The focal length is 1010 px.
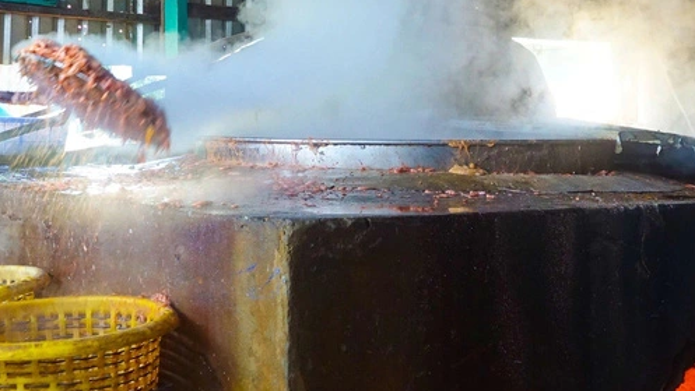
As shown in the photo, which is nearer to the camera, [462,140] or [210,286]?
[210,286]

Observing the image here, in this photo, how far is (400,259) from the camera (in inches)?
124

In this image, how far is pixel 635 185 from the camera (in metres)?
4.59

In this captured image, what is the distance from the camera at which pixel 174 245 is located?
334 centimetres

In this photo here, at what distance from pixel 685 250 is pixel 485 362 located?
3.60 ft

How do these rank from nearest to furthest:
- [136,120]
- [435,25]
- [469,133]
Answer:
[136,120]
[469,133]
[435,25]

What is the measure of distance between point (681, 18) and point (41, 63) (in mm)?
9391

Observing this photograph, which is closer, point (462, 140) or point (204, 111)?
point (462, 140)

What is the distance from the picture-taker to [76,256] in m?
3.86

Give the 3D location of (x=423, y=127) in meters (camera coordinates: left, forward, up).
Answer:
(-0.44, 5.94, 0.40)

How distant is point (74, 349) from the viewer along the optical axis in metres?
2.77

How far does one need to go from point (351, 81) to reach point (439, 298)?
345cm

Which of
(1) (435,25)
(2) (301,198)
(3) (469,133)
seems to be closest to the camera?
(2) (301,198)

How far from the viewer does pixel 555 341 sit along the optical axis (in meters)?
3.59

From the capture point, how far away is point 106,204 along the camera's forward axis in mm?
3666

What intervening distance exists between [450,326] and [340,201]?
1.87 ft

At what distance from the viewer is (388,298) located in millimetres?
3142

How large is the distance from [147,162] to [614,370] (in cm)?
246

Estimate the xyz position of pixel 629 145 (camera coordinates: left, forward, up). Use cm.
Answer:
(-144, 523, 26)

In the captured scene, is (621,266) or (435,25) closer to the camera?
(621,266)

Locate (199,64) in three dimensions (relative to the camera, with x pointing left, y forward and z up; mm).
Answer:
(974, 6574, 858)

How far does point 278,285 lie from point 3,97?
6.69 ft

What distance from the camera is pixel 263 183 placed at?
404 centimetres
